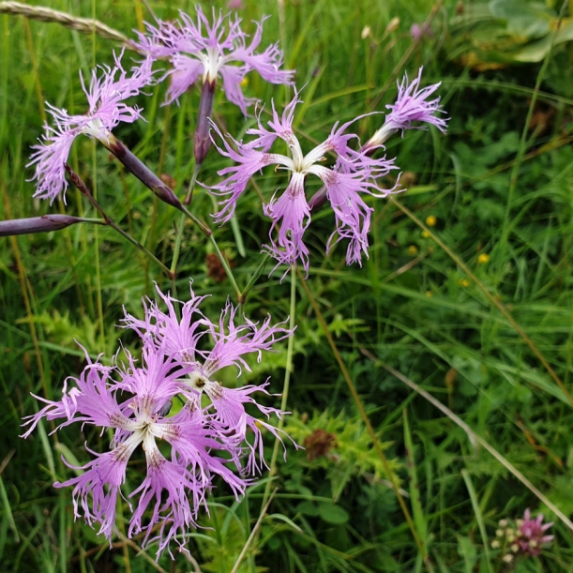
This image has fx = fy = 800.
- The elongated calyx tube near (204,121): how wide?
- 0.4 centimeters
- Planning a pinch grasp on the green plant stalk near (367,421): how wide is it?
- 0.2 centimeters
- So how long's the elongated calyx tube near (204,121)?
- 2.4 centimeters
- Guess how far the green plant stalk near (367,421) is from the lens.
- 25.4 centimeters
